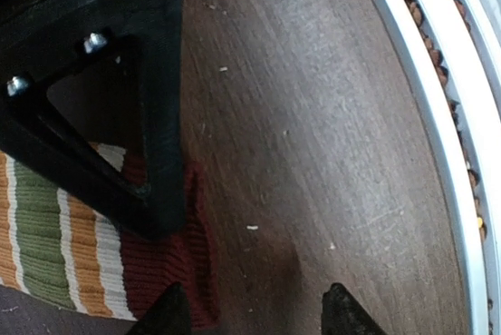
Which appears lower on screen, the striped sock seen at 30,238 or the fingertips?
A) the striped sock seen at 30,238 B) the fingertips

B

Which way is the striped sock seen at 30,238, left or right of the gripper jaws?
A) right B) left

B

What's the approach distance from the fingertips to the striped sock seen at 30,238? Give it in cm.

2.2 cm.

